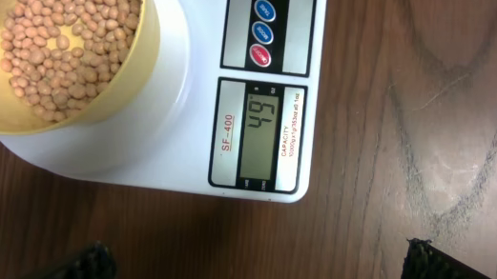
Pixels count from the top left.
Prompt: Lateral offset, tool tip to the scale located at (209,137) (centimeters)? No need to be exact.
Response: left 3

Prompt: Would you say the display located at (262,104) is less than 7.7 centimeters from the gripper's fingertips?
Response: no

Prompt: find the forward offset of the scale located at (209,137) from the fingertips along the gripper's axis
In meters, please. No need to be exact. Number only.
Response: 0.11

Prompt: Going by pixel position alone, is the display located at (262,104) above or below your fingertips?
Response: above

